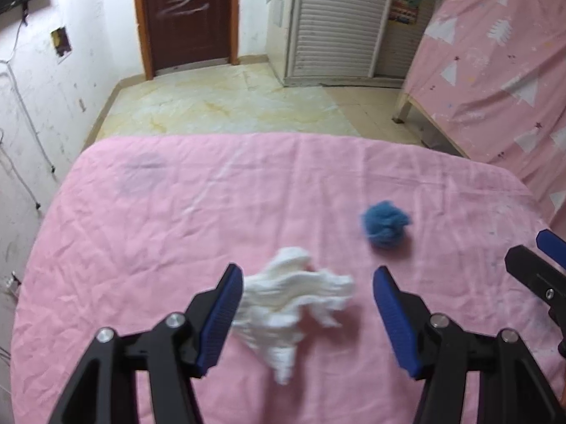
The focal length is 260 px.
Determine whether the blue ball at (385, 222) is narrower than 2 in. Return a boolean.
true
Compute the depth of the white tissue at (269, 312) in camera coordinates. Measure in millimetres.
It's about 129 mm away.
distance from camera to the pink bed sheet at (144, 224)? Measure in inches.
6.7 in, roughly.
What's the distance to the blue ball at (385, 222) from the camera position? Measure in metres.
The camera is 0.173 m from the blue ball at (385, 222).
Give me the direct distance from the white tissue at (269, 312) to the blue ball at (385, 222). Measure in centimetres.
I'd say 9.8 cm.
